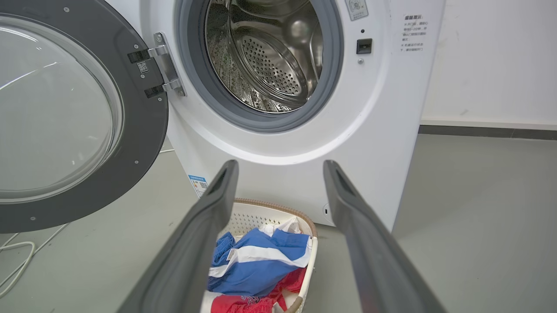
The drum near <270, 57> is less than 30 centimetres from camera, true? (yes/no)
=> no
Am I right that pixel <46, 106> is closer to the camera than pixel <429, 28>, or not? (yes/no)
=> no
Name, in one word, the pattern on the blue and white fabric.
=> Striped
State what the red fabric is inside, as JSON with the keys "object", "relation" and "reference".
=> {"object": "red fabric", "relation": "in", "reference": "basket"}
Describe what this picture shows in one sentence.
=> A two-fingered gripper points toward a white front-loading washing machine with its round door open, with a basket of colourful fabric on the grey floor in front of it.
